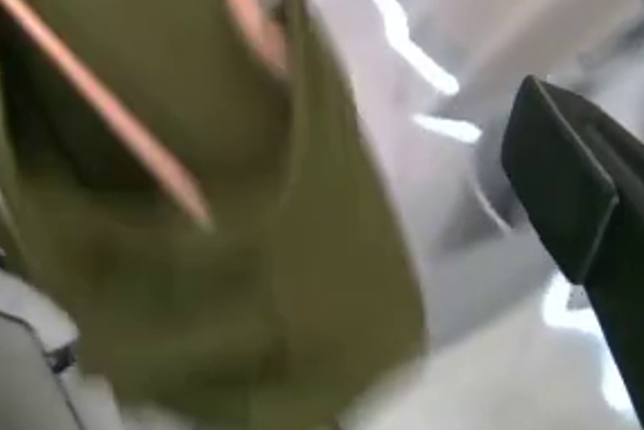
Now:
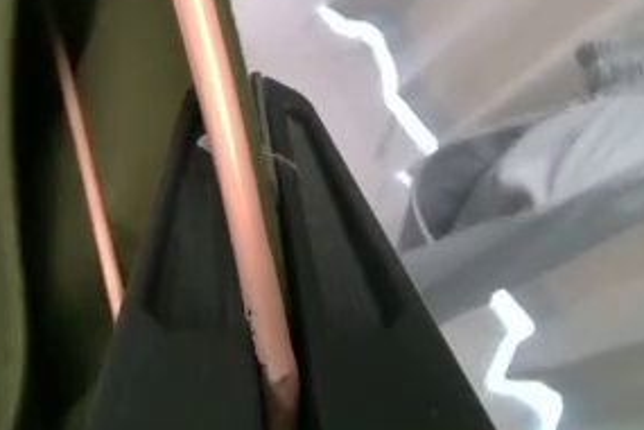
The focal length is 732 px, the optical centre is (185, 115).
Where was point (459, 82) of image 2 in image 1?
[469, 14]
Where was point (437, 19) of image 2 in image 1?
out of view
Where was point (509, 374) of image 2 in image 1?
[568, 304]
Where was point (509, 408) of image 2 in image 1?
[574, 338]
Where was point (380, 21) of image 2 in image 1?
out of view
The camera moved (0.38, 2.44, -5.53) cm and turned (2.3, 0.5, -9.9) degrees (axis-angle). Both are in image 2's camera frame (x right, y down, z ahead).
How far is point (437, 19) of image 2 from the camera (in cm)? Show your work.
In image 1: out of view, so can't triangulate
Estimated depth ≈ 151.1 cm
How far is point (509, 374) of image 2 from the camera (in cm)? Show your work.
In image 1: (568, 304)
Lens distortion: small
Without the rotation = (568, 304) rotated by (-2.3, -0.5, 9.9) degrees = (524, 398)
Shift in y = 398 - 374 = 24 px
Pixels from centre = 398 - 115 = 283 px
Depth = (focal length × move down - pixels from centre × move ahead) / shift = (732 × 2.44 - 283 × (-5.53)) / 24 = (1786.08 - (-1564.99)) / 24 = 3351.07 / 24 = 139.6 cm
